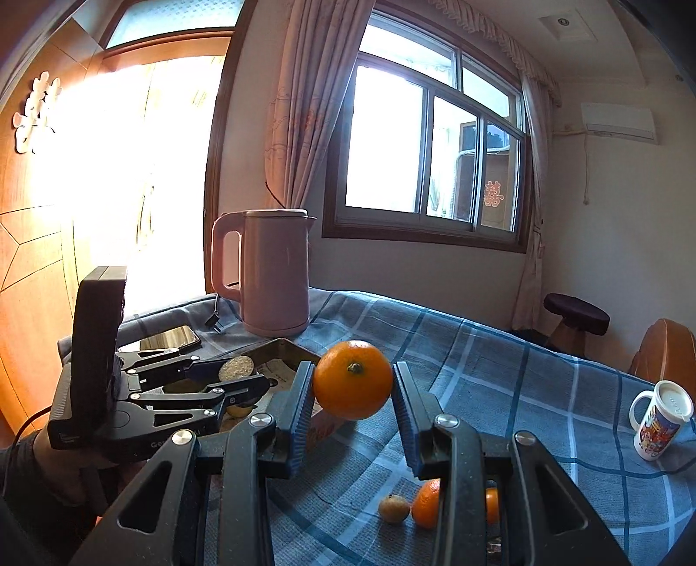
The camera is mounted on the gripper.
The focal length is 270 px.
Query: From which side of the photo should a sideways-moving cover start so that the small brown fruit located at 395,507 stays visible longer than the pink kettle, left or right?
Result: left
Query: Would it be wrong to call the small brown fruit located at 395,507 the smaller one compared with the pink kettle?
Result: no
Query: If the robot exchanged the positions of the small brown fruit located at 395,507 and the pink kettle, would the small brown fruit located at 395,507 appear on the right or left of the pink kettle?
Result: left
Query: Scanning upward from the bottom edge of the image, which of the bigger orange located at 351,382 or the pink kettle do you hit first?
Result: the bigger orange
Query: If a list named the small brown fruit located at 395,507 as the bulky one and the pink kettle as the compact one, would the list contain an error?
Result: yes
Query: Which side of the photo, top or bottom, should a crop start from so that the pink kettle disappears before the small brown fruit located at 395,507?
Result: top
